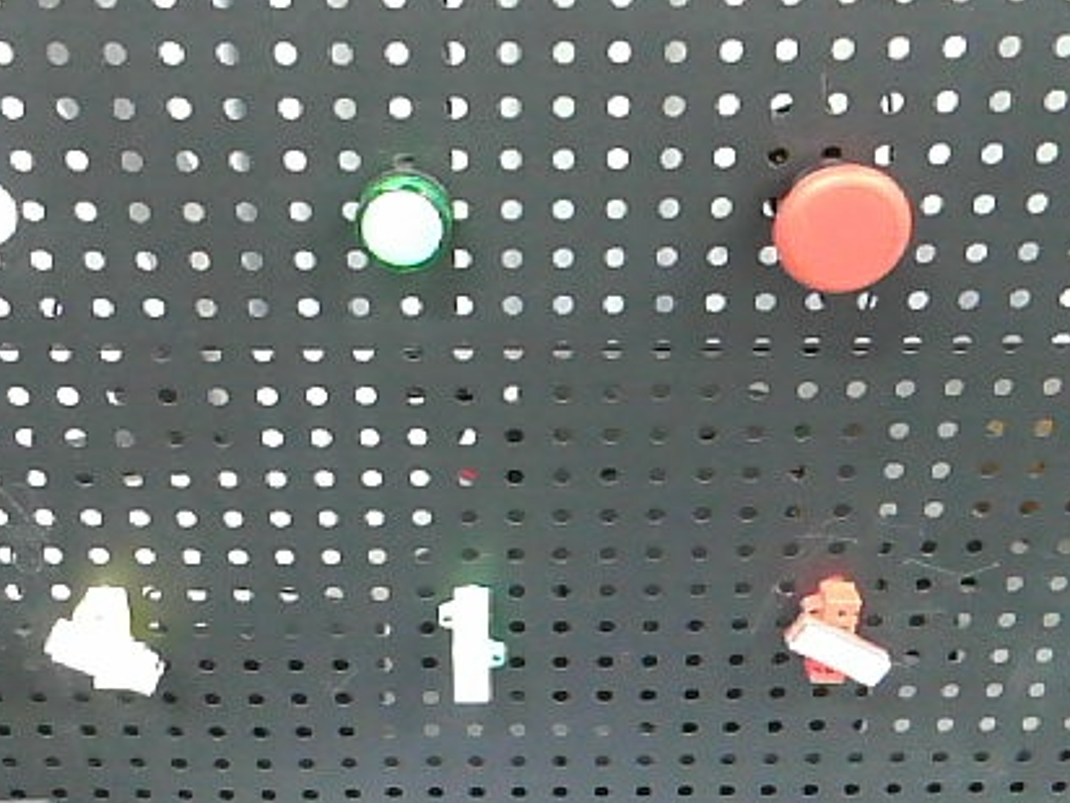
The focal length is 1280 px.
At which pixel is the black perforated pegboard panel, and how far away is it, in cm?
(403, 344), 40.3 cm
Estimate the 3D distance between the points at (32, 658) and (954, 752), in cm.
34.4
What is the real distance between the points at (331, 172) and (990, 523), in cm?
25.2
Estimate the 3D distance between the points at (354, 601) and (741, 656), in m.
0.14
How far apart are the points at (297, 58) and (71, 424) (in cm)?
14.6
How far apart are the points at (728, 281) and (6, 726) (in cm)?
31.5
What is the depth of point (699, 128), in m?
0.37
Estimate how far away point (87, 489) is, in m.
0.43
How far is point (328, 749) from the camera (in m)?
0.48
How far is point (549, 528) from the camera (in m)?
0.43
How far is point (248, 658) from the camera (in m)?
0.46
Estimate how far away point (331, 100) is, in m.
0.37
